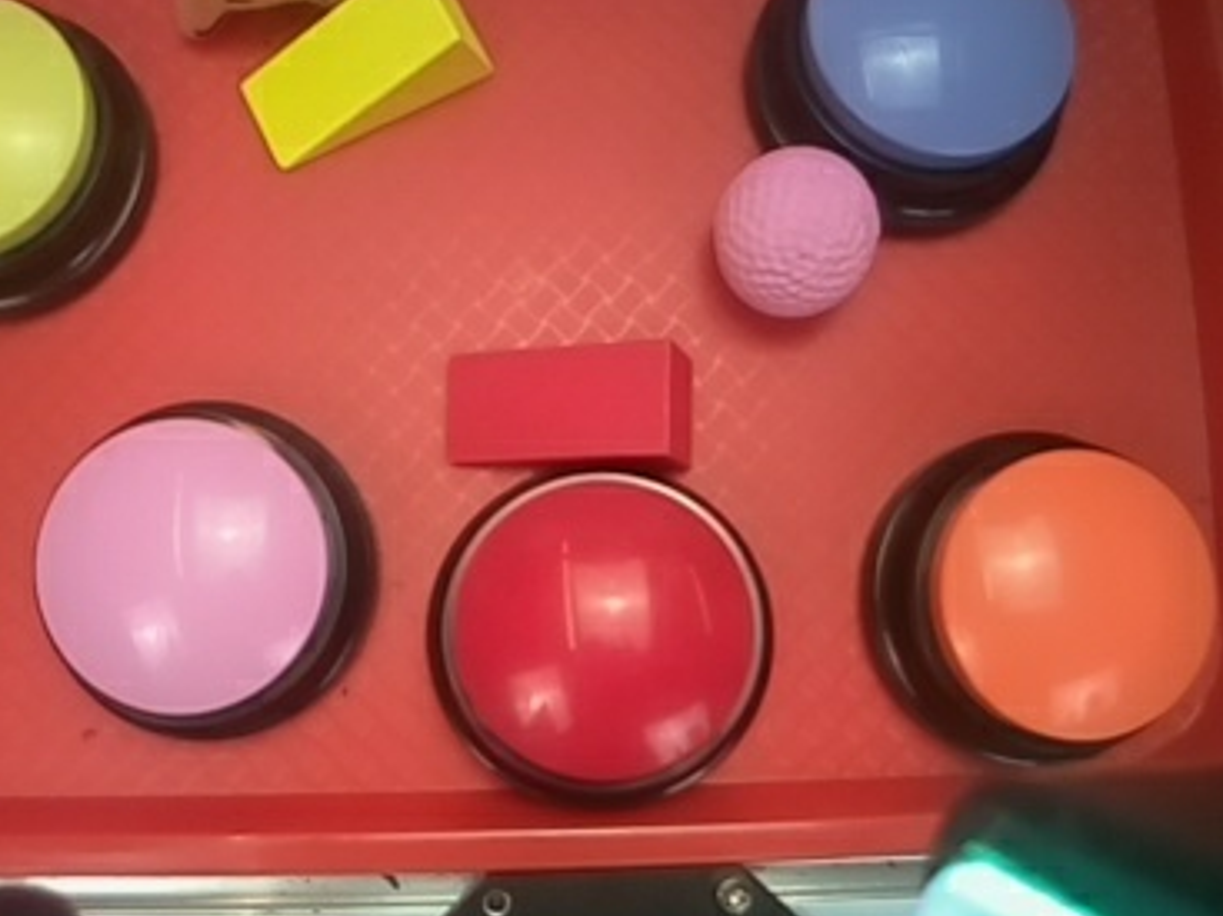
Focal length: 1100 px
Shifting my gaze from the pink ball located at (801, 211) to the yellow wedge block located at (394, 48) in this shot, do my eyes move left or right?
left
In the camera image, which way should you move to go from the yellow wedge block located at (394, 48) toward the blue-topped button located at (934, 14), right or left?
right
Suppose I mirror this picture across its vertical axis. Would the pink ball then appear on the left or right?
left
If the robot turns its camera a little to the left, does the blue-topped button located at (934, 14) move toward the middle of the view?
no
